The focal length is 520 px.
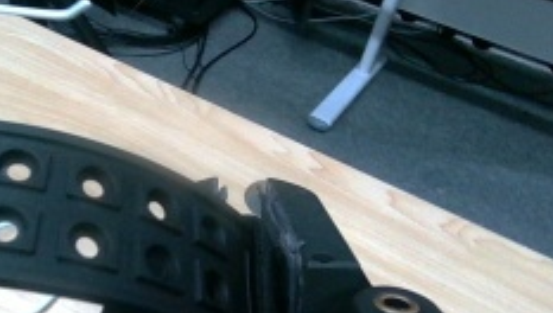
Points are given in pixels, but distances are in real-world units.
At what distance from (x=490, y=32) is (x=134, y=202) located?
1698mm

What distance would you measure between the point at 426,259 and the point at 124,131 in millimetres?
291

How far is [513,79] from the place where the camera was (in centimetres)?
200.8

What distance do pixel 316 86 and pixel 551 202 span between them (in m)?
0.739

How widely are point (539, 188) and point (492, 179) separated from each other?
5.12 inches

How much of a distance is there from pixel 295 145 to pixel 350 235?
115 millimetres

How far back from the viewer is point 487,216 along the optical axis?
1439mm

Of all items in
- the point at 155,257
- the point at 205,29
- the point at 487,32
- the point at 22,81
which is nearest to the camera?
the point at 155,257

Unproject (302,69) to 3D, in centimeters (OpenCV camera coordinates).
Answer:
(7.9, -28.7, 180.0)

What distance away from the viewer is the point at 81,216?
6.7 centimetres

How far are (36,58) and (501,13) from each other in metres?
1.380

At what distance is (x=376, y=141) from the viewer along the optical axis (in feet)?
5.209

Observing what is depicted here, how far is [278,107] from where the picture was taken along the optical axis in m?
1.613

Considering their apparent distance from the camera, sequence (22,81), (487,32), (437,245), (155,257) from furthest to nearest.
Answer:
1. (487,32)
2. (22,81)
3. (437,245)
4. (155,257)

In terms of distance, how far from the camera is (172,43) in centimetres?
175.9

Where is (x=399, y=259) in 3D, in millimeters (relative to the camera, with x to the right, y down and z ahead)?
(98, 85, 435)

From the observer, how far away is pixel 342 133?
1.582 metres

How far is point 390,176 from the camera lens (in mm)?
1479

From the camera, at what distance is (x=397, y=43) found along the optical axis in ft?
6.728

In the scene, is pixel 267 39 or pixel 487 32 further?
pixel 267 39

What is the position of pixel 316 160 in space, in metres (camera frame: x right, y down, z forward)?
(0.036, 0.004, 0.507)

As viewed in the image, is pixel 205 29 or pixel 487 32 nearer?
pixel 487 32

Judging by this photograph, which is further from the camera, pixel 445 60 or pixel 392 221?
pixel 445 60
